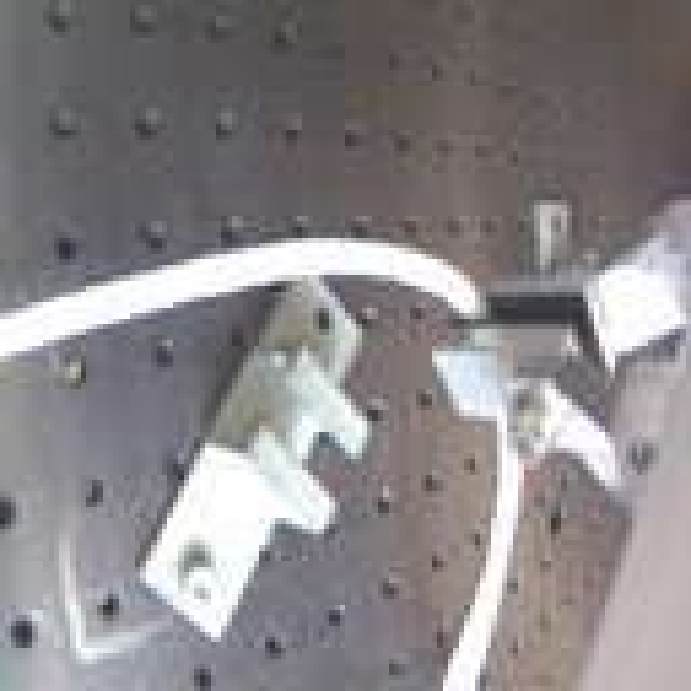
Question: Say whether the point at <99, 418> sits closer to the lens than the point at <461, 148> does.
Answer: Yep

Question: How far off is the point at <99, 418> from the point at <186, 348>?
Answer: Roughly 30 millimeters in a straight line.

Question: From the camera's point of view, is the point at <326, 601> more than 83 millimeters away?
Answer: Yep

